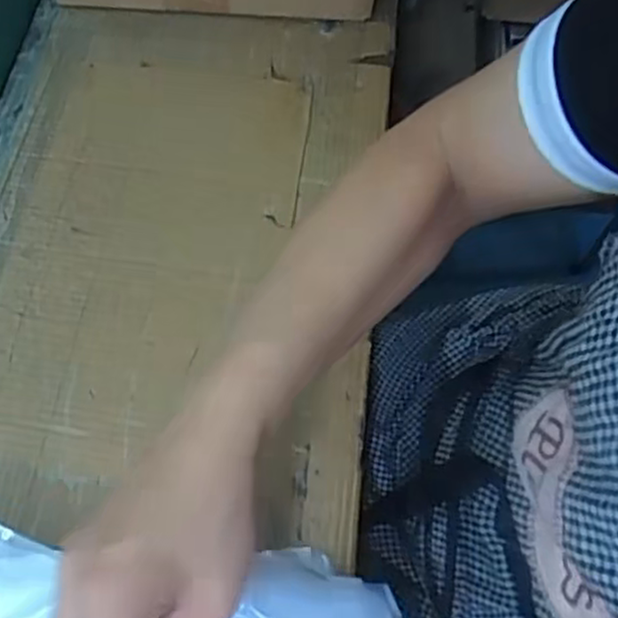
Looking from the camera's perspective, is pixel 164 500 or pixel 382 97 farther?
pixel 382 97

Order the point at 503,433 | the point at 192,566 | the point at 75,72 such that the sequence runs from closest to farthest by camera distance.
the point at 192,566 < the point at 503,433 < the point at 75,72

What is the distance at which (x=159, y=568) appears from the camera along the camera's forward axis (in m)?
0.278

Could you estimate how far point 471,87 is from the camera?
0.378m

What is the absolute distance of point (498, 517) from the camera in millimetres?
452

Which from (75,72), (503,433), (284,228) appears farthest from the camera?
(75,72)

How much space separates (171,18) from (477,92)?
393mm

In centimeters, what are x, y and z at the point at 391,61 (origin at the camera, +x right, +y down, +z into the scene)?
(7.2, -22.5, 63.1)

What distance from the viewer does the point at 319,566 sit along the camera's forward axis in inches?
17.16

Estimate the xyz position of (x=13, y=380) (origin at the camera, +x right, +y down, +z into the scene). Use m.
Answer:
(-0.218, 0.052, 0.497)

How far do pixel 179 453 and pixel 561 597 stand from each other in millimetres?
199

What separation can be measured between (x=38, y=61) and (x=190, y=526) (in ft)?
1.695

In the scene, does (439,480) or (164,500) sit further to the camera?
(439,480)

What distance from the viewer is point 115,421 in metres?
0.488

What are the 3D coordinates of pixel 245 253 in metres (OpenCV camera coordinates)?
(-0.053, -0.046, 0.556)

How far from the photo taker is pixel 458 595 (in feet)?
1.566

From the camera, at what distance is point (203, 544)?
11.50 inches

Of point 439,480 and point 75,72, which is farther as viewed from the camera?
point 75,72

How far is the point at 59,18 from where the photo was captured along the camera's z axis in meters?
0.651

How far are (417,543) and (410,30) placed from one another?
0.716 metres

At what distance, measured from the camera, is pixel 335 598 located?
16.07 inches

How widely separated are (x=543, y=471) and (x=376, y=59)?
0.416m

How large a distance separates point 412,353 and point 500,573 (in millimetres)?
216
